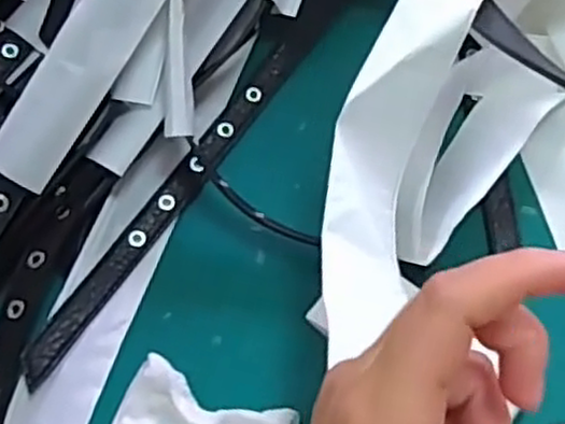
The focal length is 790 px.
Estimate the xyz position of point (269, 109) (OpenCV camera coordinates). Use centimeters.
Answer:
(-0.8, -6.9, 51.1)

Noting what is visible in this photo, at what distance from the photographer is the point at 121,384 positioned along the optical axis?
451 millimetres

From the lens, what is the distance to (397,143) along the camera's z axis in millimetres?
403

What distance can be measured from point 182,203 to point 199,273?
0.045m

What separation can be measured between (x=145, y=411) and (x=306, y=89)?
218 millimetres

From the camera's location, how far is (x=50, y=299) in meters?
0.464

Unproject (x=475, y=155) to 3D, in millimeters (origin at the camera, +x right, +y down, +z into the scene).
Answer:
(114, -34, 458)

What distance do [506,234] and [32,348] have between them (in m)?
0.278

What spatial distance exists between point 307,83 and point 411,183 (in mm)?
126

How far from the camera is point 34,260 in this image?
1.497ft

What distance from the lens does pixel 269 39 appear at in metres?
0.522

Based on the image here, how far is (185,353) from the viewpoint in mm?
453

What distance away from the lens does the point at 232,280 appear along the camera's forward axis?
0.469 meters

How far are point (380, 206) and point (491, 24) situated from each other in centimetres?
11.1

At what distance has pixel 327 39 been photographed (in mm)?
512

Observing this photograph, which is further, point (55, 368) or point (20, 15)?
point (20, 15)

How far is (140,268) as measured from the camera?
0.473 m

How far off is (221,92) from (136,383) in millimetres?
193

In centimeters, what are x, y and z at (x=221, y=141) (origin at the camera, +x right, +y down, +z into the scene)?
(-3.9, -4.7, 50.2)
